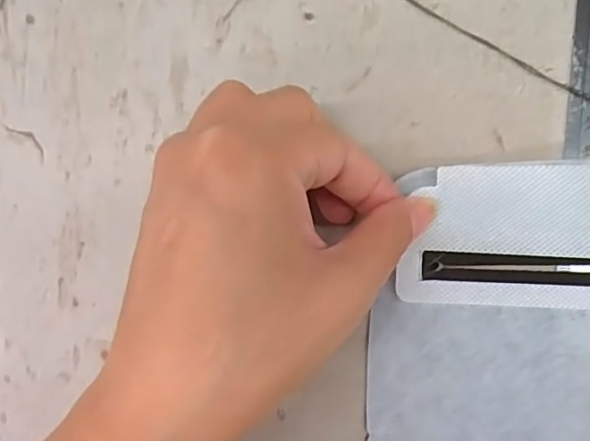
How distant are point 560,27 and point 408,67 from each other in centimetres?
5.7

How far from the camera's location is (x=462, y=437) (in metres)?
0.194

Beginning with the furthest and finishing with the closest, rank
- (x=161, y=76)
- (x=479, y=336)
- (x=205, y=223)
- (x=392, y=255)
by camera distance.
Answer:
1. (x=161, y=76)
2. (x=479, y=336)
3. (x=392, y=255)
4. (x=205, y=223)

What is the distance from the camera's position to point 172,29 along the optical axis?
236mm

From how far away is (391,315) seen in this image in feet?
0.675

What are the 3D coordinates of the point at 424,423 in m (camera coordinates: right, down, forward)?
(0.051, 0.081, 0.198)

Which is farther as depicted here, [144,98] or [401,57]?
[144,98]

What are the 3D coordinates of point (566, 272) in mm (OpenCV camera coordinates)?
(104, 19, 191)

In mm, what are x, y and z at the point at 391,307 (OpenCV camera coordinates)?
(39, 35, 206)

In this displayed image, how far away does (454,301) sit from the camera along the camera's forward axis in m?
0.200

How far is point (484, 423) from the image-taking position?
192 mm

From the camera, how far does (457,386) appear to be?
0.646 feet

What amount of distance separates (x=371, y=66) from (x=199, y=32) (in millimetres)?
68

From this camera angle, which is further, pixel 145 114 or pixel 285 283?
pixel 145 114

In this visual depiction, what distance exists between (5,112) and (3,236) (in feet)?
0.161

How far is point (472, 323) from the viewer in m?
0.198

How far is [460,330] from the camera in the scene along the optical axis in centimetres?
19.9

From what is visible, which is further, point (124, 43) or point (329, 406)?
point (124, 43)

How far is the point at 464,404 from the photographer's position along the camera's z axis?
19.5 centimetres

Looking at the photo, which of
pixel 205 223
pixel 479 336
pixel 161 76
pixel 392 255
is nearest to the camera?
pixel 205 223

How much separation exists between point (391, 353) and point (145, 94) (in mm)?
140

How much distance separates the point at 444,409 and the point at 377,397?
0.089 feet

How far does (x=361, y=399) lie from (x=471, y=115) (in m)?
0.118
